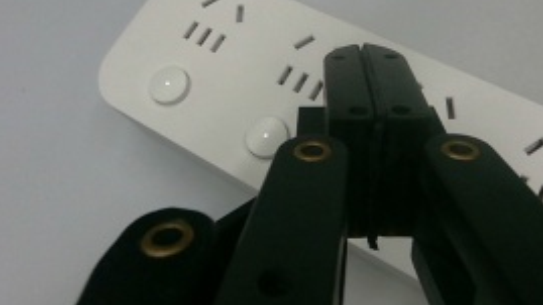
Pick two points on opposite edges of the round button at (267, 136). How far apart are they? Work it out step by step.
True span: about 1.5 cm
Edge pixels: (251, 153), (283, 121)
Span in pixels = sqrt((283 - 251)^2 + (153 - 121)^2) = 45 px
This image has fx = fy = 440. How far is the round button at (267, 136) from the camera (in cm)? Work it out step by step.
Depth = focal length * true span / span in pixels = 440 * 1.5 / 45 = 14.7 cm
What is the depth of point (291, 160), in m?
0.072
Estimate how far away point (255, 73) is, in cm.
15.7
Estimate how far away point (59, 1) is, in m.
0.218
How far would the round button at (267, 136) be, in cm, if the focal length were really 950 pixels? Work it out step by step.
Depth = focal length * true span / span in pixels = 950 * 1.5 / 45 = 31.7 cm
